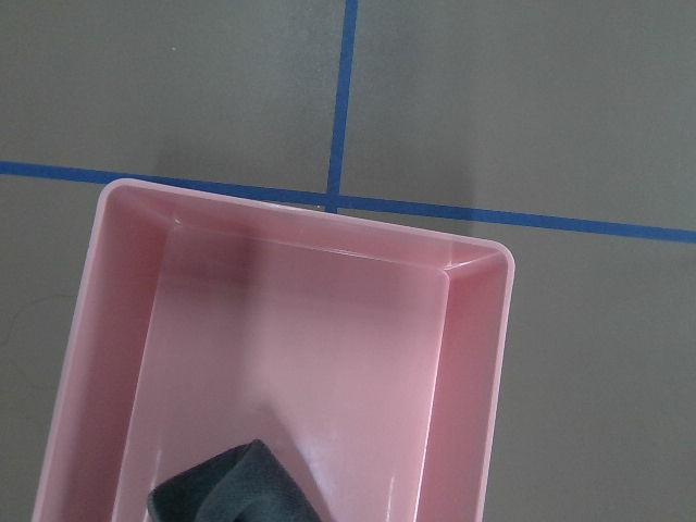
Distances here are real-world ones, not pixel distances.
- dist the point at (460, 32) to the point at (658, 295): 0.271 m
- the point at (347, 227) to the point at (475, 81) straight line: 0.196 m
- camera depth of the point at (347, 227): 0.310 m
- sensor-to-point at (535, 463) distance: 0.392 m
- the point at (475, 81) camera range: 0.415 m
